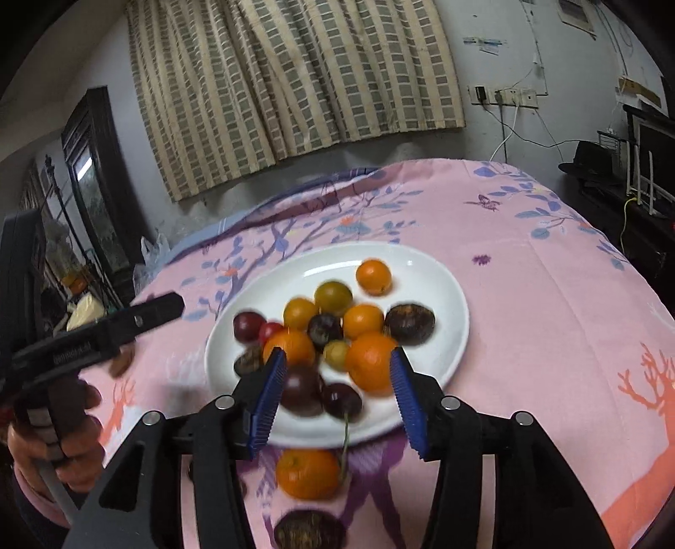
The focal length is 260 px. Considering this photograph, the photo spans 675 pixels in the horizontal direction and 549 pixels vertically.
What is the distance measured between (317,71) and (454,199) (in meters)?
0.77

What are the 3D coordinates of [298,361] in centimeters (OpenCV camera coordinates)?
(-3.2, 5.8, 19.7)

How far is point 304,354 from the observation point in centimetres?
20.0

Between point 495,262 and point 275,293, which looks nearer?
point 495,262

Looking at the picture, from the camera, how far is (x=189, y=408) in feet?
0.73

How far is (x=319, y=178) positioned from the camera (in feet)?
1.79

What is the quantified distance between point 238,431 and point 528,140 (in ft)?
4.22

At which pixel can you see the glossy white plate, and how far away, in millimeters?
(447, 295), 228 millimeters

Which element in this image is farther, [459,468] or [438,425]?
[438,425]

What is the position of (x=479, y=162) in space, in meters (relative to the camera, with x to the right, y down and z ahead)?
(0.345, -0.307, 0.518)

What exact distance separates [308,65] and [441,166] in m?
0.65

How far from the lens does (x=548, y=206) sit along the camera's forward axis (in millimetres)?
320

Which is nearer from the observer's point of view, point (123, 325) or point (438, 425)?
point (438, 425)

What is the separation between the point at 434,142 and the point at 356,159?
13.42 inches

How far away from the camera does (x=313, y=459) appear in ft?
0.45

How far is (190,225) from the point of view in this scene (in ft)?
3.92

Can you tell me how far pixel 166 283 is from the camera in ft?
1.58

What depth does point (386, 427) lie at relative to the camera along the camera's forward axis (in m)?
0.14

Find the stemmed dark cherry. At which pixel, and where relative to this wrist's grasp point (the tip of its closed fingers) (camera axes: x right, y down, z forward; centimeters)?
(342, 400), offset (0.1, 4.0, 3.6)
